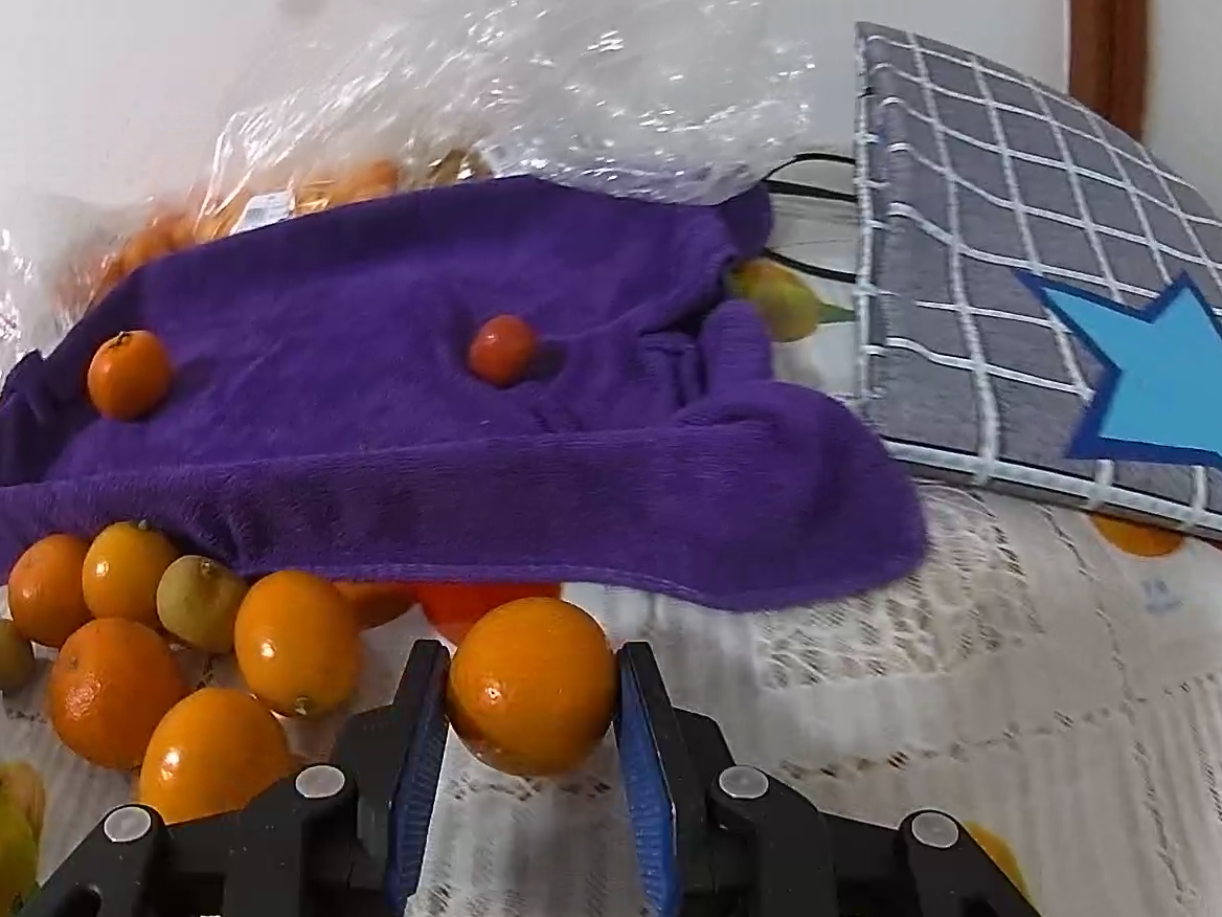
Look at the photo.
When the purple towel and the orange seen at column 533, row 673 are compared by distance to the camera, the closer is the orange.
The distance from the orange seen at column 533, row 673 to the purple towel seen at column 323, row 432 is 5.9 in.
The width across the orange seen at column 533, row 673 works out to 1.1 in.
